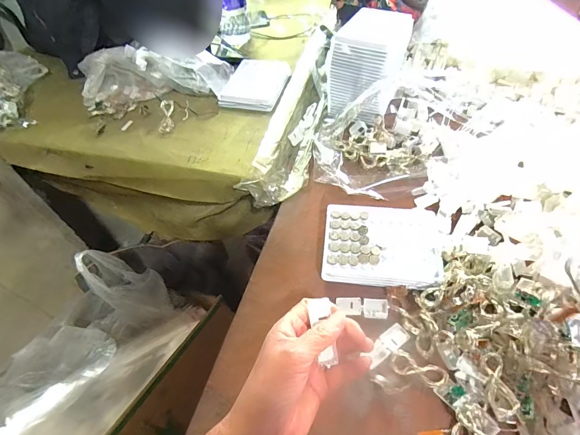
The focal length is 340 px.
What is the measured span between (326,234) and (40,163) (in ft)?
1.64

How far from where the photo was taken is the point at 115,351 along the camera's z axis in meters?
0.66

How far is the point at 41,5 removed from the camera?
0.69m

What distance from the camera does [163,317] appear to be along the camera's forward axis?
26.26 inches

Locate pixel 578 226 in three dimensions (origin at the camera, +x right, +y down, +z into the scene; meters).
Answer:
(0.304, 0.009, 0.354)

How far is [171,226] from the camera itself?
64.1 cm

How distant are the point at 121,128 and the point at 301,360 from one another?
1.662 feet

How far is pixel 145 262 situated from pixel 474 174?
2.298ft

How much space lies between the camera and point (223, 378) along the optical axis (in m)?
0.35

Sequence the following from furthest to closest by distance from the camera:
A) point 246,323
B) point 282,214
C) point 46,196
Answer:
point 46,196
point 282,214
point 246,323

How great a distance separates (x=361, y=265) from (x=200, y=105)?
1.345 feet

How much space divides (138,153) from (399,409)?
1.546 feet

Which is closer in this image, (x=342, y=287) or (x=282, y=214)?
(x=342, y=287)

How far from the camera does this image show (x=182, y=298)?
78.7 centimetres

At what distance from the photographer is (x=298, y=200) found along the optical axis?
1.621ft

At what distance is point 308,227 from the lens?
464 millimetres

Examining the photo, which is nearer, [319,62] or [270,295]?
[270,295]

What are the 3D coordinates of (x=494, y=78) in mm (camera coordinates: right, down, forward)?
(368, -249, 607)

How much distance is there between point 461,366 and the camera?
0.32 m

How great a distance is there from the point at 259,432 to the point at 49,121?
638mm

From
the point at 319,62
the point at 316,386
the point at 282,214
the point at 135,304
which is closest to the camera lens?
the point at 316,386

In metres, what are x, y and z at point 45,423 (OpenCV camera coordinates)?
(-0.391, 0.330, 0.558)
